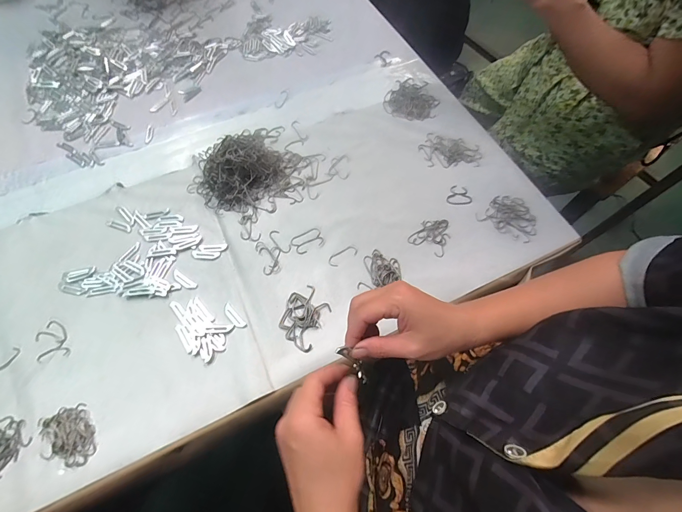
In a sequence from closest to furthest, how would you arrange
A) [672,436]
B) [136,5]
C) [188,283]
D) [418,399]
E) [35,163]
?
[672,436] → [418,399] → [188,283] → [35,163] → [136,5]

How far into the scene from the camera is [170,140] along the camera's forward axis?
55.8cm

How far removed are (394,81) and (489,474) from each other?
2.010 feet

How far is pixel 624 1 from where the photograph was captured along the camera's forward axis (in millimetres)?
477

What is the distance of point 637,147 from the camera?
578 mm

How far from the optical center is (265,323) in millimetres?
423

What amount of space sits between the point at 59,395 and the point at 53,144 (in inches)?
16.31

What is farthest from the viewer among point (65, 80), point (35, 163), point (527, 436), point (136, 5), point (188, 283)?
point (136, 5)

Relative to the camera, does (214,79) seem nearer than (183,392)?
No

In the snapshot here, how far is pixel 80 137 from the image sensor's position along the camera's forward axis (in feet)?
1.815

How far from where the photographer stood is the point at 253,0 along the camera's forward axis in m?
0.713

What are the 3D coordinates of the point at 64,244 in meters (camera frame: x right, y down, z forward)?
(-0.396, -0.016, 0.472)

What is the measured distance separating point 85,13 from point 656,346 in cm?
104.9

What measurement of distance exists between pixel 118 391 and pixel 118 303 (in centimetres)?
11.1

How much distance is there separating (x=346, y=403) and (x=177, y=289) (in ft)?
0.925

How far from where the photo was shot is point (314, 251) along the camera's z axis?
46.6cm

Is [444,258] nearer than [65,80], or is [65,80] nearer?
[444,258]

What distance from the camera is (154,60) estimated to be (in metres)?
0.630

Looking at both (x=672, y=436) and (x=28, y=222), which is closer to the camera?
(x=672, y=436)

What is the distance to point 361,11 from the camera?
0.696 meters

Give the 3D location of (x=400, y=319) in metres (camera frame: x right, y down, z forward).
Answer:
(0.053, 0.056, 0.292)

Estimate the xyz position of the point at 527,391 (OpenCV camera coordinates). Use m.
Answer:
(0.135, 0.098, 0.238)

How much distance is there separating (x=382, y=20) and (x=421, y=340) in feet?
2.282
